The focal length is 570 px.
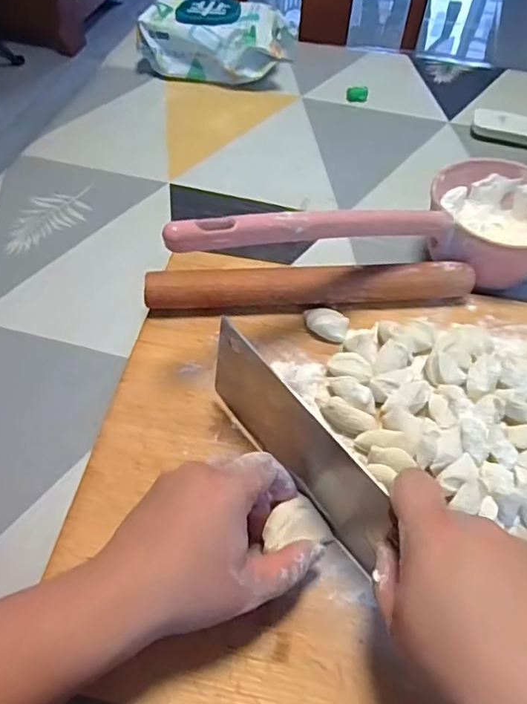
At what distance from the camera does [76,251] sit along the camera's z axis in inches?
21.15

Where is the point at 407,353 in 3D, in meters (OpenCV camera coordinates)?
(0.110, 0.001, 0.438)

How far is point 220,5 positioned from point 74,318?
476mm

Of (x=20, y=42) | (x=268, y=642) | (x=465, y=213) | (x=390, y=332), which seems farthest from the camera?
(x=20, y=42)

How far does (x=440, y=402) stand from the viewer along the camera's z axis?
1.345 feet

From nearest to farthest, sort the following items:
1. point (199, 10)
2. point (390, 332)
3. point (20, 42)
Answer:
point (390, 332) → point (199, 10) → point (20, 42)

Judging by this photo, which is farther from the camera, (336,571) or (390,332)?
(390,332)

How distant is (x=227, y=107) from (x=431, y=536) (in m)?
0.59

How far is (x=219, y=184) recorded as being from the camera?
0.60m

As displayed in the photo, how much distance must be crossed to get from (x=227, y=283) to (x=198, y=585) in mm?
242

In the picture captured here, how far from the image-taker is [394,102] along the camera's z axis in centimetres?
73.2

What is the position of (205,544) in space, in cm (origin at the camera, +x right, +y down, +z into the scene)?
(-3.0, 9.8, 29.0)

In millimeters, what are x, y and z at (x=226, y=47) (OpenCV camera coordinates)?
(-45, -375, 699)

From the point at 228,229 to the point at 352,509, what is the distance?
196 millimetres

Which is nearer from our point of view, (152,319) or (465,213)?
(152,319)

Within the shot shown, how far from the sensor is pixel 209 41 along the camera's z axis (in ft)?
2.28

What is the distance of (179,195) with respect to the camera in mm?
594

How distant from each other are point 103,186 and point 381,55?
468 mm

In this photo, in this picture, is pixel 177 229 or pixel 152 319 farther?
pixel 152 319

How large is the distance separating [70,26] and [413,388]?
2256 mm

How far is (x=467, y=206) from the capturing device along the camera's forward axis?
0.54 metres

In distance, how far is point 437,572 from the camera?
0.24 metres

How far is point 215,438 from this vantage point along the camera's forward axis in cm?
40.7
